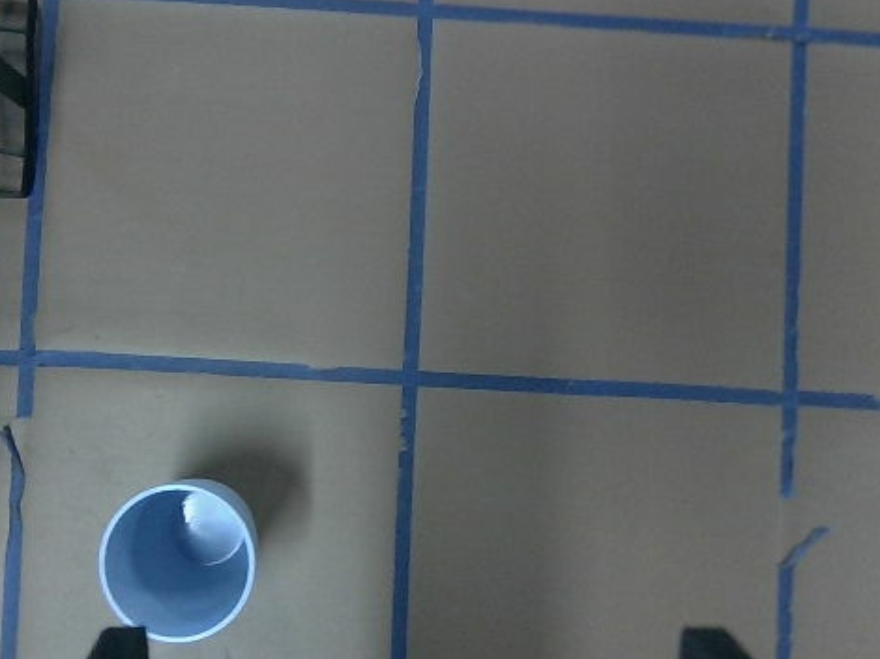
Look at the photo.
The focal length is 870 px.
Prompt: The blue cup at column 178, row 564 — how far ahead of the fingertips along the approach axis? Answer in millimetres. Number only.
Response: 347

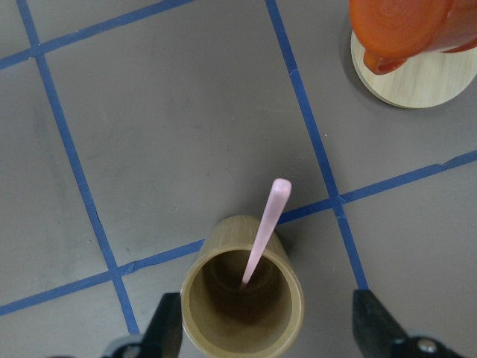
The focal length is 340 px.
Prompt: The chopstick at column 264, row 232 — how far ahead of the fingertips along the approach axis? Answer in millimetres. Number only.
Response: 25

